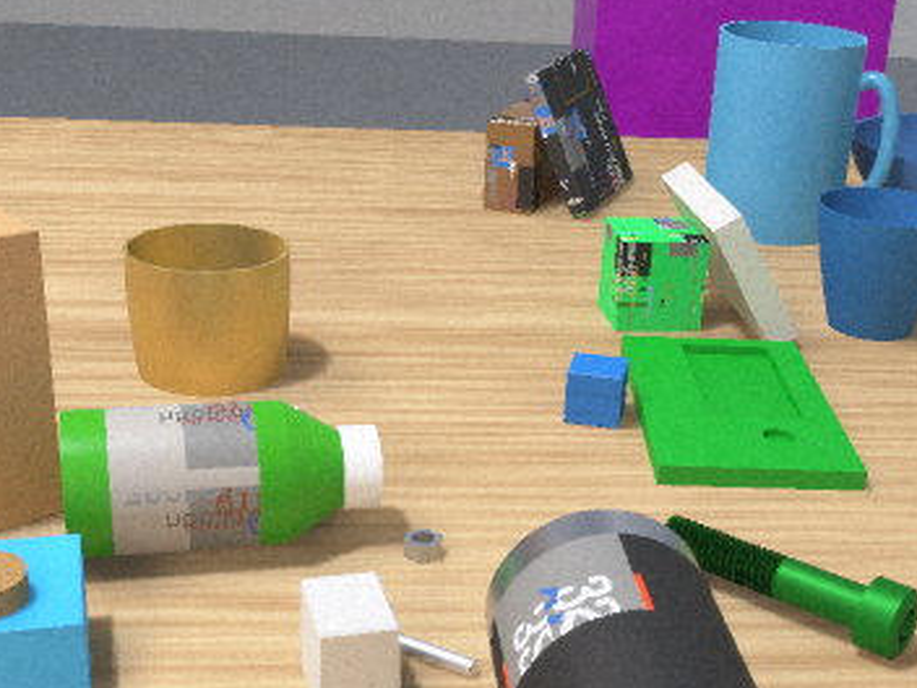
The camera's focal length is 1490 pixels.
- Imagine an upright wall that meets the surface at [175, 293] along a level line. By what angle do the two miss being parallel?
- about 1 degree
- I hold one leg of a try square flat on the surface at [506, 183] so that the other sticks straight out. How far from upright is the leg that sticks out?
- about 90 degrees
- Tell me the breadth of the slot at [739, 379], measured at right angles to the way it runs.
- about 43 millimeters
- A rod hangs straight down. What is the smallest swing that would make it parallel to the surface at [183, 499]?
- about 10 degrees
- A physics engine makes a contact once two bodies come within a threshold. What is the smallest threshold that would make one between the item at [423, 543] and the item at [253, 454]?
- about 14 millimeters
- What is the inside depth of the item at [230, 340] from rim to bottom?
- about 52 millimeters
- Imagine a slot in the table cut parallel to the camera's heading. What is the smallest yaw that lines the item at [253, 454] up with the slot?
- about 77 degrees
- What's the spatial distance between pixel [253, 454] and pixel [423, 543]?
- about 72 millimeters
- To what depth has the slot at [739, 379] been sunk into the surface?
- about 5 millimeters
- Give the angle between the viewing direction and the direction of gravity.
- about 69 degrees
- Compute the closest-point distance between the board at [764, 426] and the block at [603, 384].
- about 5 millimeters
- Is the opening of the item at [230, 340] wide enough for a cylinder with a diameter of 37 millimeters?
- yes
